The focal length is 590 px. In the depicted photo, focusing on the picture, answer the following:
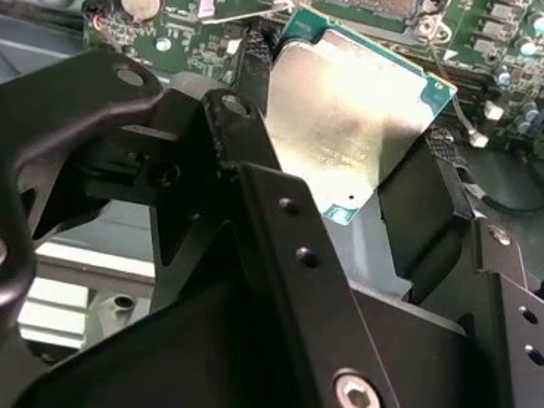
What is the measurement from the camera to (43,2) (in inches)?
12.83

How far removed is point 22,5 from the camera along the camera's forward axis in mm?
325

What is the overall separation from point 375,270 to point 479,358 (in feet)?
0.57

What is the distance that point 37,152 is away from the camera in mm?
83

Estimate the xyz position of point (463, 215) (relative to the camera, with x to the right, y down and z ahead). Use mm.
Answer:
(41, 2, 123)

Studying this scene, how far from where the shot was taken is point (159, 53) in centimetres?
32.5

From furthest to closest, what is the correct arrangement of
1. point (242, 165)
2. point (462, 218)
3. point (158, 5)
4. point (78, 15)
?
point (78, 15) > point (158, 5) > point (462, 218) > point (242, 165)

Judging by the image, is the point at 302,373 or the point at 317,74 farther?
the point at 317,74

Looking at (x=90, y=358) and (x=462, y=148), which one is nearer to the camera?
(x=90, y=358)

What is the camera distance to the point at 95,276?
223mm

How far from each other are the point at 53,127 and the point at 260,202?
0.107ft

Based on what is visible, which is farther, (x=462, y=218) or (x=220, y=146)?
(x=462, y=218)

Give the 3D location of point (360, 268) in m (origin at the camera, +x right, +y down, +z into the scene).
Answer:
(0.039, 0.028, 0.258)

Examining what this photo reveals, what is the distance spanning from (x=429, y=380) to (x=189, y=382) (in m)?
0.03

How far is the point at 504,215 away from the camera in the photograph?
0.31 metres

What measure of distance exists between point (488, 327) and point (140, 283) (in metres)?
0.16

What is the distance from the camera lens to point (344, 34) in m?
0.14

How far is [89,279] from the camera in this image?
0.22m

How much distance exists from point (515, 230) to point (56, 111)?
0.886 ft

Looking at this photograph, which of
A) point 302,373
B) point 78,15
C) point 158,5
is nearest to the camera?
point 302,373

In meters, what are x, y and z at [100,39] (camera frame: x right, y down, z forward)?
(-0.095, -0.092, 0.321)

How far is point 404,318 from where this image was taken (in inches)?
3.51
